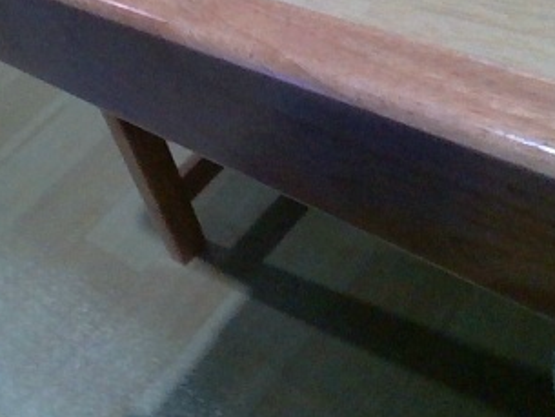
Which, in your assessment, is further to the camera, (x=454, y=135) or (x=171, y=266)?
(x=171, y=266)

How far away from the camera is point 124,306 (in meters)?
0.961

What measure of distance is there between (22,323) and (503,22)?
91.1 cm

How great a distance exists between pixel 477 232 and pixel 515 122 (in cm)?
2.4

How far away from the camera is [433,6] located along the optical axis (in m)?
0.184

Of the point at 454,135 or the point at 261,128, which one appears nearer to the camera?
the point at 454,135

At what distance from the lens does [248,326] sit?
3.010 ft

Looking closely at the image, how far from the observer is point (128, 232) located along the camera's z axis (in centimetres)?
104.3

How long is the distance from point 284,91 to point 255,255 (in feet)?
2.750

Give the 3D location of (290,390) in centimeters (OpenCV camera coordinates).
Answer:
(1.3, 21.5, 86.5)

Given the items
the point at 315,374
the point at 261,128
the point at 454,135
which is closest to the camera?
the point at 454,135

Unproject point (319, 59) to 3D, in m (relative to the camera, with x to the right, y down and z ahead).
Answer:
(0.008, -0.029, 0.141)

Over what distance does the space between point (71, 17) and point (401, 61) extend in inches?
3.67

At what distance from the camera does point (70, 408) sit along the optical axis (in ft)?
2.890

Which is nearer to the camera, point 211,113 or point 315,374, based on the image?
point 211,113

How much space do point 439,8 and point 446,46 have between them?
0.051ft

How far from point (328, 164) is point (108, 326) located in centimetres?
84.3

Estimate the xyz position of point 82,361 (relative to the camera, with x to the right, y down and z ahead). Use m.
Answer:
(-0.252, 0.198, 0.918)

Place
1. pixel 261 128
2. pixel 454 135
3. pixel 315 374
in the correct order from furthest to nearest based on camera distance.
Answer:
pixel 315 374 > pixel 261 128 > pixel 454 135

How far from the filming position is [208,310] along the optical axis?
93.9 centimetres

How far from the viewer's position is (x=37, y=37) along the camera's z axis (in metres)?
0.207

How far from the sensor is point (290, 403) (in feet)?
2.809

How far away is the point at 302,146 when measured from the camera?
15.4 cm
